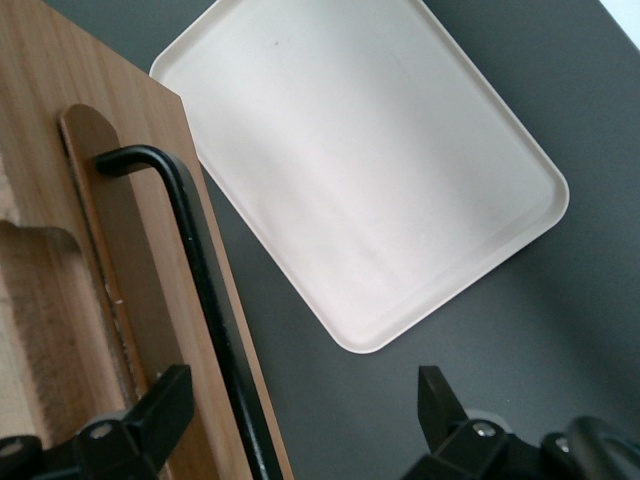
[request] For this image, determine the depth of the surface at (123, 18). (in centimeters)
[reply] 41.6
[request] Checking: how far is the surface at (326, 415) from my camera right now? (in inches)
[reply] 16.2
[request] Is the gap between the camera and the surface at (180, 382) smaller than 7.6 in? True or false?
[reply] True.
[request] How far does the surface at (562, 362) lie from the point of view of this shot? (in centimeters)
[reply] 37.3
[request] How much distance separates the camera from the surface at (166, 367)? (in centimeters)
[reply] 15.2
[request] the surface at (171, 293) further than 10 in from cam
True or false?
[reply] False.
